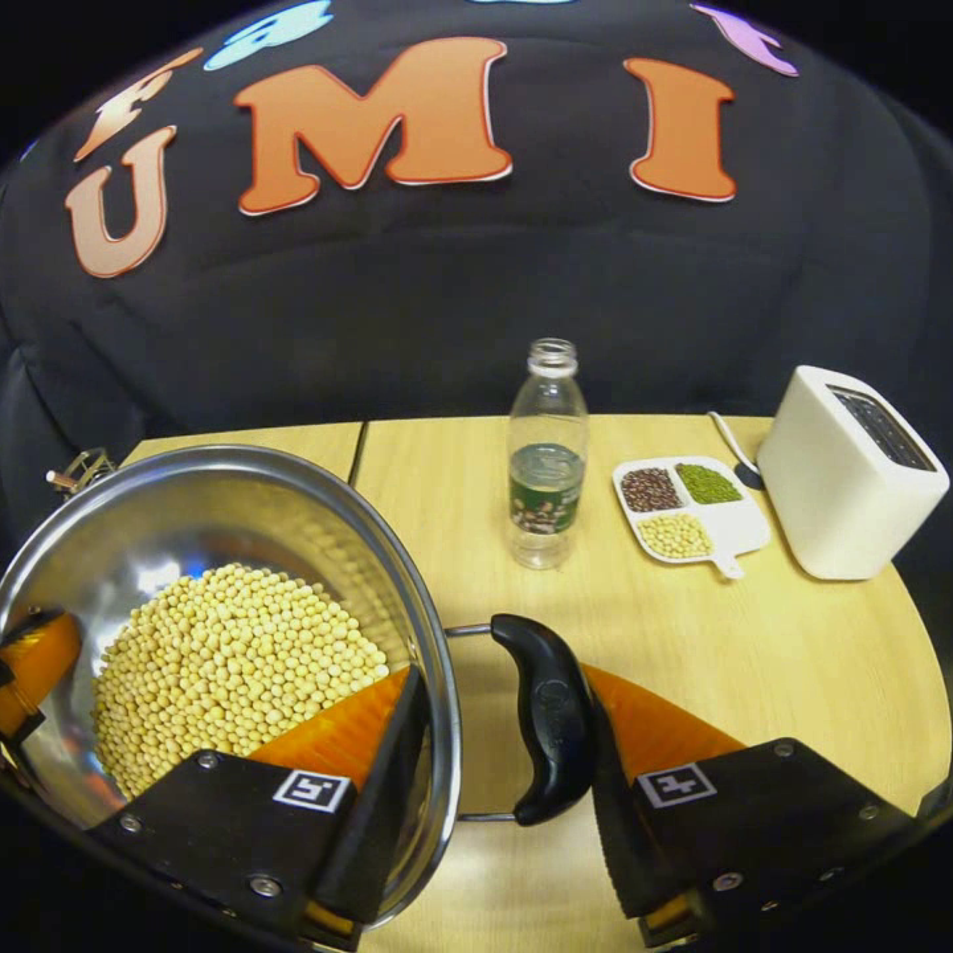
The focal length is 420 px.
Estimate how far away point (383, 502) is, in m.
0.390
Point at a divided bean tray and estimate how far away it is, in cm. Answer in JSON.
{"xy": [733, 520], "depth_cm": 34.4}
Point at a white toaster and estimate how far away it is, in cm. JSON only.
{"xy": [851, 471], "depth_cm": 23.6}
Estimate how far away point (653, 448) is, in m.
0.461
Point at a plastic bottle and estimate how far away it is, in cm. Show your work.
Position in the image: (545, 418)
Edges: (508, 453), (585, 453)
Apparent size = 585 - 508 = 77 px
Real size ≈ 4.8 cm
Distance = focal length · real size / apparent size = 420 · 4.8 / 77 = 26.2 cm
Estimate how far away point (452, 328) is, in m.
0.494
